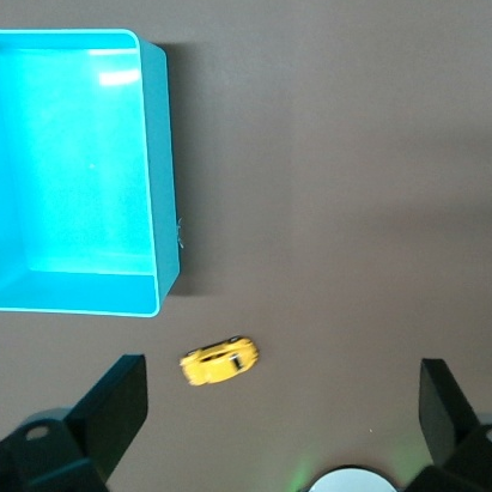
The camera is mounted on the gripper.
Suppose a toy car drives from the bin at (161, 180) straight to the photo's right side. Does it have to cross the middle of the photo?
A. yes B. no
A

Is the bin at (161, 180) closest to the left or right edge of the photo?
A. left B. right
A

